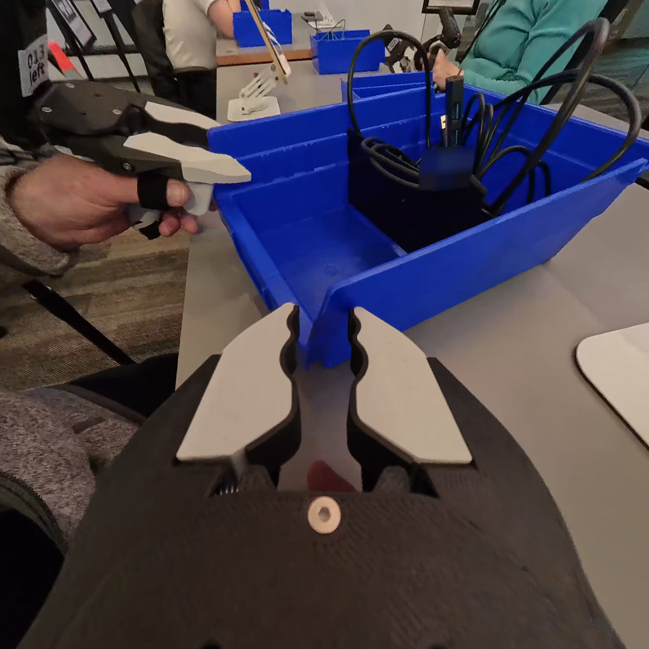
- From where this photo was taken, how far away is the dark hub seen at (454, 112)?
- 21.2 cm
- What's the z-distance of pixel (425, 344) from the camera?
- 21.9 cm
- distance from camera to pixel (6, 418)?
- 18.7 cm
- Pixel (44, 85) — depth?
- 19.6 cm
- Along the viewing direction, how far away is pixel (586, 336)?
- 22.1 cm
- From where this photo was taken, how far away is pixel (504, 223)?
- 15.6 cm
